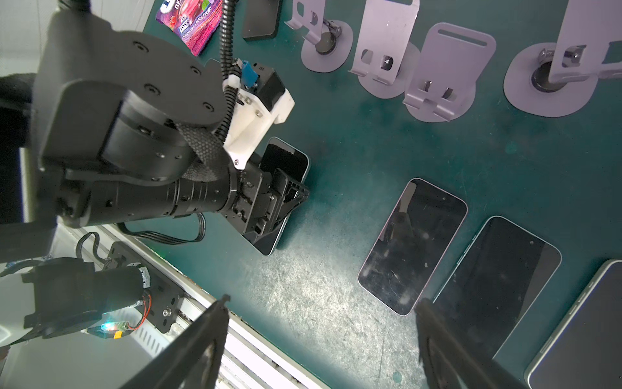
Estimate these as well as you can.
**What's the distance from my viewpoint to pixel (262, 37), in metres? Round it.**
0.39 m

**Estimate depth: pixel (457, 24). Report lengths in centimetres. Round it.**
29 cm

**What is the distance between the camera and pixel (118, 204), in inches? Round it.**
5 in

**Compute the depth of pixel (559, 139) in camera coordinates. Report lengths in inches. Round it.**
9 in

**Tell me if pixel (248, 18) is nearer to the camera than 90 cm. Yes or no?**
Yes

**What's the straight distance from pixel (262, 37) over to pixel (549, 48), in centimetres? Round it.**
40 cm

